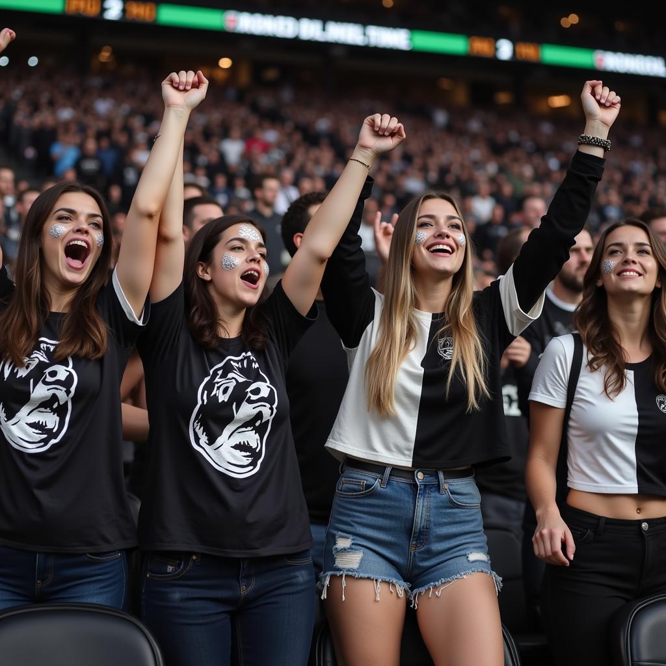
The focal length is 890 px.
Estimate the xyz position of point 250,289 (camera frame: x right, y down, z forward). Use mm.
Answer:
(-244, -130, 2645)

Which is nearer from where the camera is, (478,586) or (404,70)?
(478,586)

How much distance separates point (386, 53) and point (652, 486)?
2063 centimetres

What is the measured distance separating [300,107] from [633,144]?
920cm

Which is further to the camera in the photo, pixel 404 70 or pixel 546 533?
pixel 404 70

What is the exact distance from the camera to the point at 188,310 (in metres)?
2.61

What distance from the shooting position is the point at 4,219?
22.9 feet

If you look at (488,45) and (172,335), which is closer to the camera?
(172,335)

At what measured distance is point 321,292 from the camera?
9.91 ft

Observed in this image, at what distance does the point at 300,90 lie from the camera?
76.5ft

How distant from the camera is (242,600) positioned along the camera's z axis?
2352 millimetres

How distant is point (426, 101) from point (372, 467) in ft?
75.2

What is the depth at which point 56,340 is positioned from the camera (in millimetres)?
2422

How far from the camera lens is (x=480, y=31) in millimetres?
21781

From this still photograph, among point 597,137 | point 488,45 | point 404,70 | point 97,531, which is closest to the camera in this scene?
point 97,531

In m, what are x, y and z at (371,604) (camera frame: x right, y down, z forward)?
(0.10, 0.74, 2.43)

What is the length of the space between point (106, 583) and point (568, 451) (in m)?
1.44

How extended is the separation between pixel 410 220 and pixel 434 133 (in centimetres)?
1792

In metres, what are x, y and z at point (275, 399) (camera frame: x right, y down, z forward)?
(-0.16, 0.18, 2.47)

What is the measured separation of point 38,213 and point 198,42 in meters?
22.2

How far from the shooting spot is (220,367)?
97.7 inches

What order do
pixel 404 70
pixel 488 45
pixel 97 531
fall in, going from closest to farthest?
pixel 97 531 → pixel 488 45 → pixel 404 70

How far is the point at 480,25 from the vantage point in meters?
22.1
